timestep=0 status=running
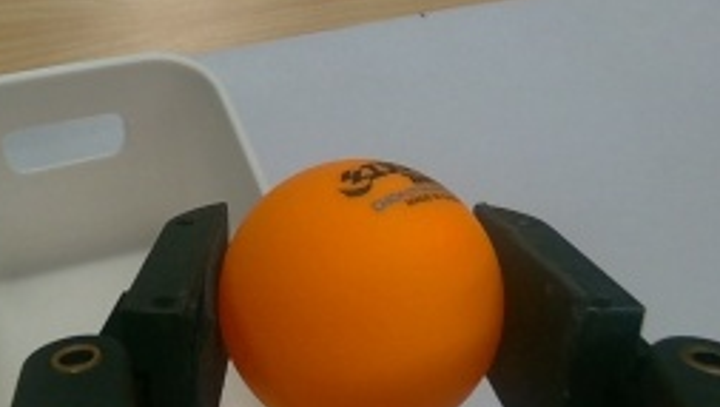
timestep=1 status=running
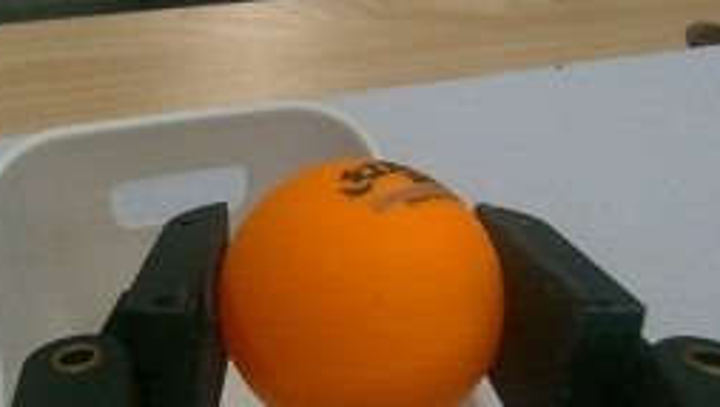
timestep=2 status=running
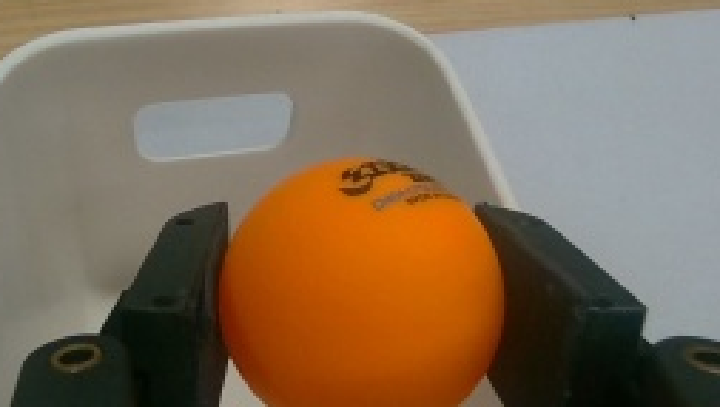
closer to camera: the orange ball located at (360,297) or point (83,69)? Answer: the orange ball located at (360,297)
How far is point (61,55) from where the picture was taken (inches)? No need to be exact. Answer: approximately 5 in
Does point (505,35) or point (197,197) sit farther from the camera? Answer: point (505,35)
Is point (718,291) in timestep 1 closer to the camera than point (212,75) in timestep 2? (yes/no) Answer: no
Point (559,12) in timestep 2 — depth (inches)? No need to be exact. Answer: approximately 14 in
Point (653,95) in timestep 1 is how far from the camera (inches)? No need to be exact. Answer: approximately 14 in
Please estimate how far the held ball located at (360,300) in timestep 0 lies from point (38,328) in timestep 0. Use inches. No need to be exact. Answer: approximately 8 in
